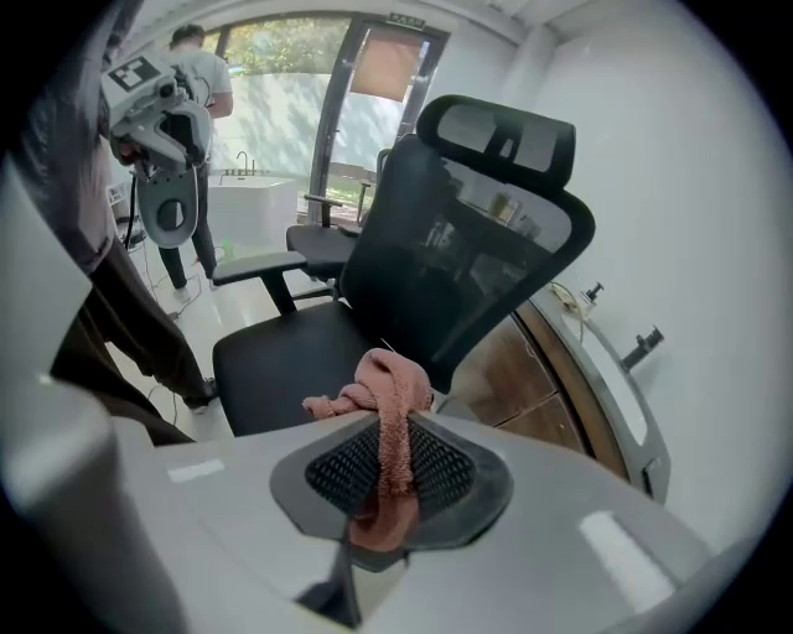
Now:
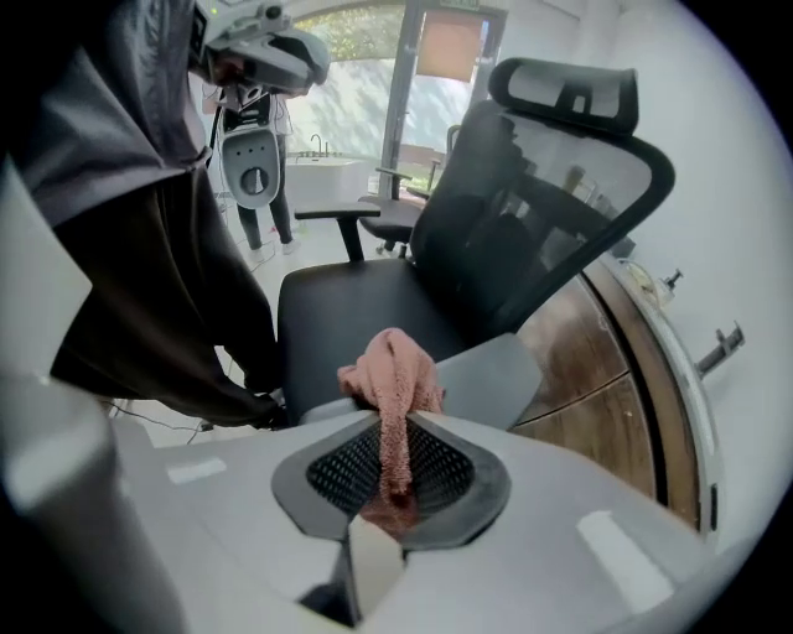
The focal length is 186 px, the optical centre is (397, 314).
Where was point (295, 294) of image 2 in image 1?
[229, 356]
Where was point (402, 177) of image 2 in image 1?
[332, 204]
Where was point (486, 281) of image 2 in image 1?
[419, 330]
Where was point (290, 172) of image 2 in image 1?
[213, 196]
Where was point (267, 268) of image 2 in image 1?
[194, 309]
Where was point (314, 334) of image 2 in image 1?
[258, 406]
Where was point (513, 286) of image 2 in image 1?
[444, 336]
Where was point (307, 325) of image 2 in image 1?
[249, 396]
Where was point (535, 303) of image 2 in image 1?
[465, 352]
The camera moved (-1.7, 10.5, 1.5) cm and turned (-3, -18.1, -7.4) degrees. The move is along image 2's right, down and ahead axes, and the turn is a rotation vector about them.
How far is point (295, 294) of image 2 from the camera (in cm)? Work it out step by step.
Match in image 1: (229, 356)
Lens distortion: too large to triangulate
Depth: about 49.0 cm
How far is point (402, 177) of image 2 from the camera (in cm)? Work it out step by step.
Match in image 1: (332, 204)
Lens distortion: too large to triangulate
Depth: about 102.7 cm
